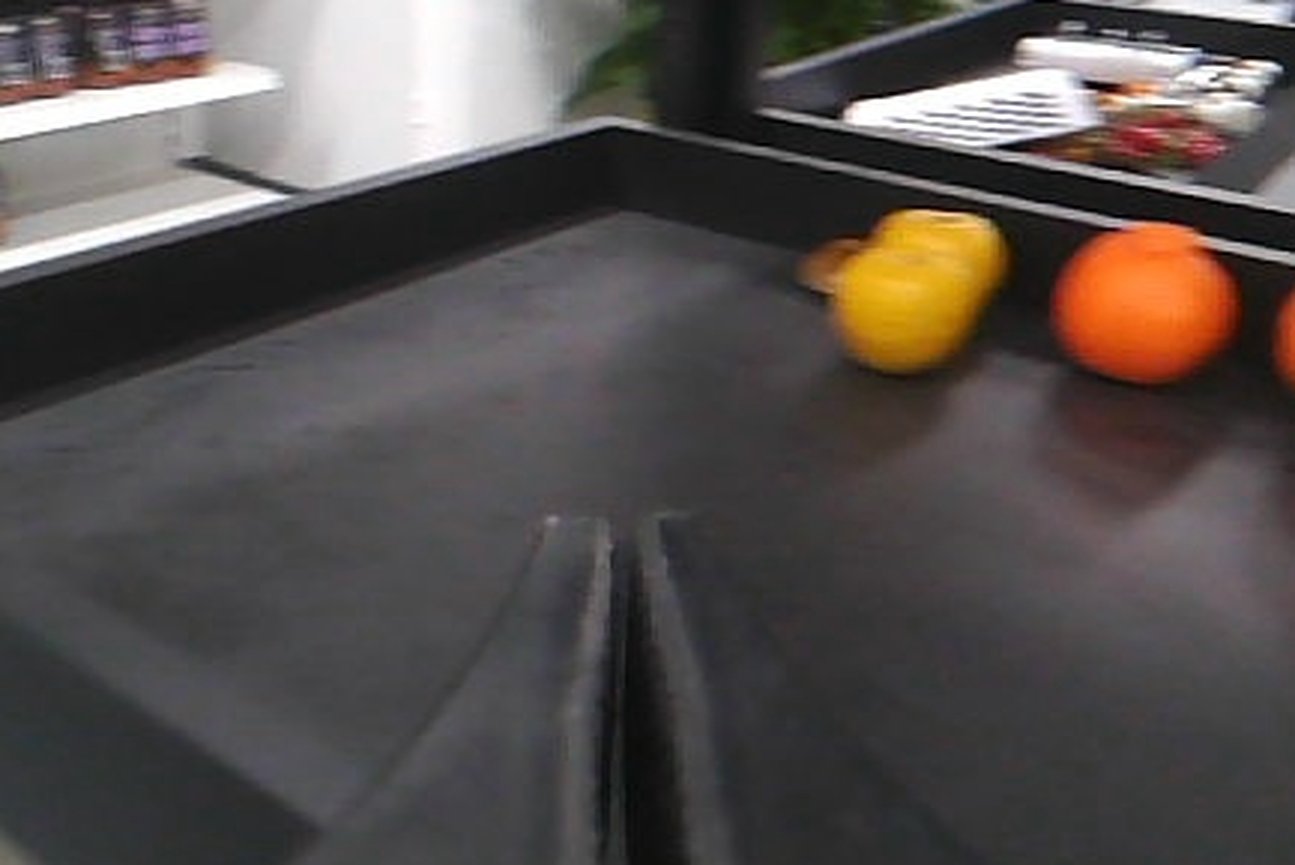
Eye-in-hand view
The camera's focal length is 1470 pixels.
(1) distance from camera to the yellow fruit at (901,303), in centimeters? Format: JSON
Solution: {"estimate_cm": 87}
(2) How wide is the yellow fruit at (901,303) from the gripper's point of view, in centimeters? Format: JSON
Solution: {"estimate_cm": 9}
